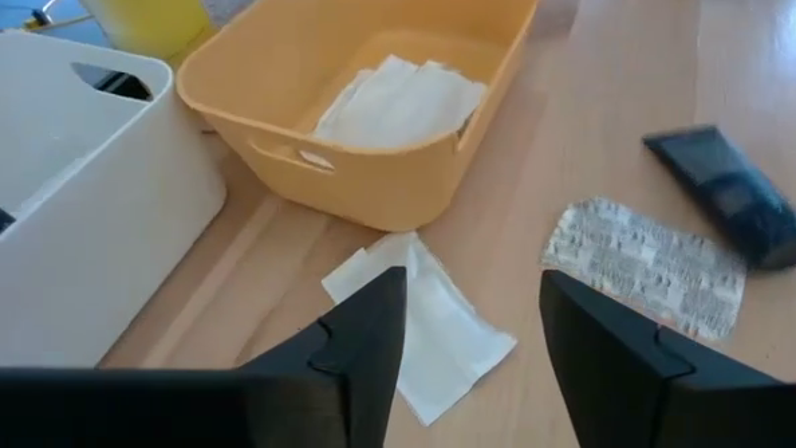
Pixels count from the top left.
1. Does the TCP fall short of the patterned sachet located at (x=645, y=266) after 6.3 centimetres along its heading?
yes
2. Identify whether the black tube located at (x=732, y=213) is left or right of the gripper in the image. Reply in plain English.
Relative to the gripper, the black tube located at (x=732, y=213) is on the right.
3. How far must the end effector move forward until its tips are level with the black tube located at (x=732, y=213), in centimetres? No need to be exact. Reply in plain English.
Only counting the approach direction, the black tube located at (x=732, y=213) is forward of the fingertip plane by 11 centimetres.
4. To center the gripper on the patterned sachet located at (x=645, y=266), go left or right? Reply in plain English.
From the hand's current position, the patterned sachet located at (x=645, y=266) is to the right.
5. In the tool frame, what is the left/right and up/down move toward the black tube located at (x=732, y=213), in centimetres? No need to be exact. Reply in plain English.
In the end effector's frame, pointing the fingers straight at the black tube located at (x=732, y=213) calls for a shift of 14 centimetres to the right and 2 centimetres down.
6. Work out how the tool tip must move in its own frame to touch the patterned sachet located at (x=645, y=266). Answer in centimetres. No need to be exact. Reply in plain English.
In the end effector's own frame, reaching the patterned sachet located at (x=645, y=266) takes a move of 10 centimetres to the right, 5 centimetres down and 10 centimetres forward.
